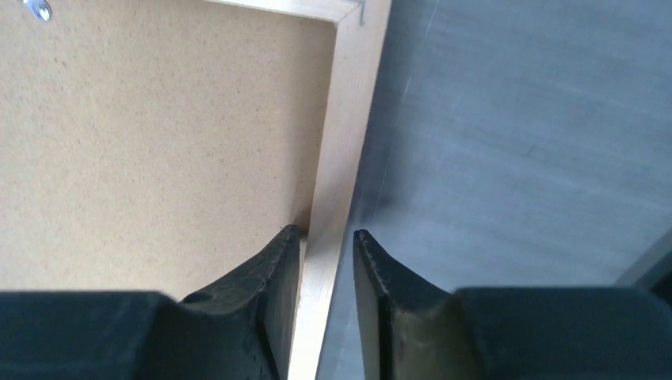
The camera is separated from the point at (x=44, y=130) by 0.143 m.
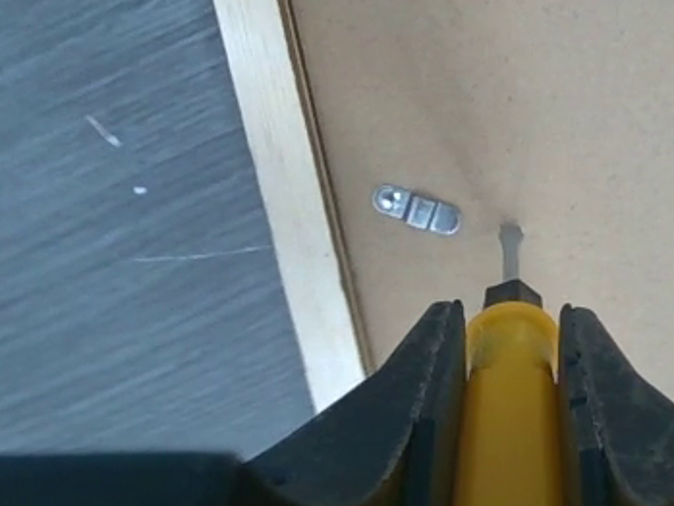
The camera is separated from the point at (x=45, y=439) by 0.265 m.
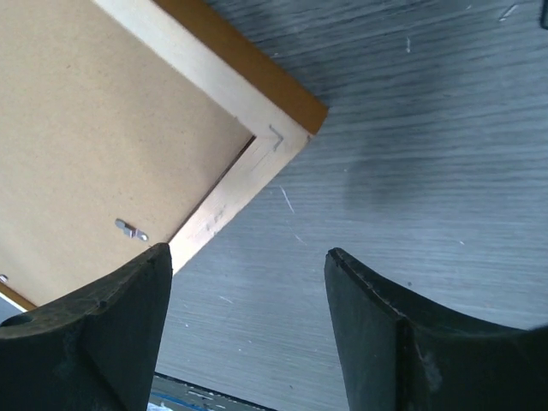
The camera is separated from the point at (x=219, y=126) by 0.149 m.
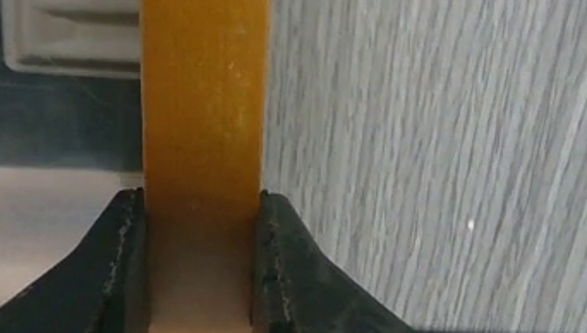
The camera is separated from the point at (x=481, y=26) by 0.154 m.
